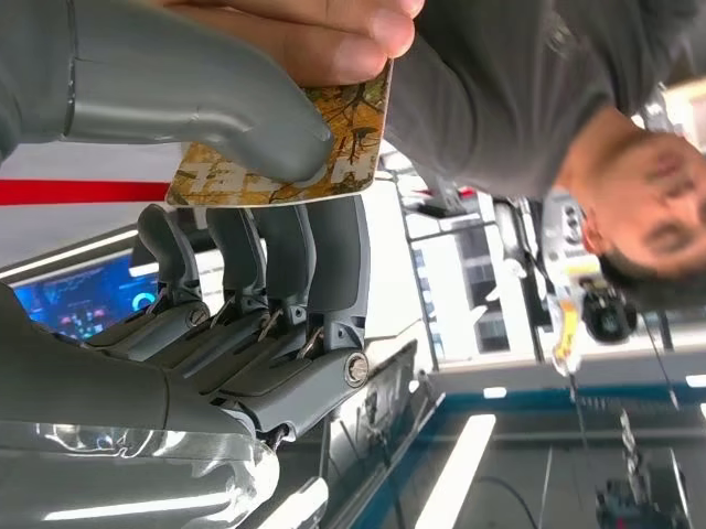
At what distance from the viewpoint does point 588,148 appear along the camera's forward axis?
578 millimetres

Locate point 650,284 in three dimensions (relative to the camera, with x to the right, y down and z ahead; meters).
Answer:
(0.362, 0.025, 0.579)

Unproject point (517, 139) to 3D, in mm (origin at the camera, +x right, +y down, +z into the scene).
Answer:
(191, -145, 553)

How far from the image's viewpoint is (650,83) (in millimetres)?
613

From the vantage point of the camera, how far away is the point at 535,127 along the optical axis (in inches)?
21.87

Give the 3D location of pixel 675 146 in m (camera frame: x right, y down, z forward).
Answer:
(0.358, -0.132, 0.529)

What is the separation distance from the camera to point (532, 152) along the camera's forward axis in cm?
56.9

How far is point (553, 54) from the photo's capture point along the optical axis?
1.786 feet

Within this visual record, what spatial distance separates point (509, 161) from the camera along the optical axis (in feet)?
1.854

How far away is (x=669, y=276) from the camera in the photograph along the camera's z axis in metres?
0.562

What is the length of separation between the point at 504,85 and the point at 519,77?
0.062ft

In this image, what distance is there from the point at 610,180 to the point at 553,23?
0.625 ft

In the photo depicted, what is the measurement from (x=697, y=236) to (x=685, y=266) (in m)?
0.037

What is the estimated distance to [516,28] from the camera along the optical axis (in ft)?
1.720

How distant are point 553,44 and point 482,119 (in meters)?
0.123

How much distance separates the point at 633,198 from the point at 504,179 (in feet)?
0.474

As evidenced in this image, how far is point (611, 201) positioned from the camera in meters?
0.564
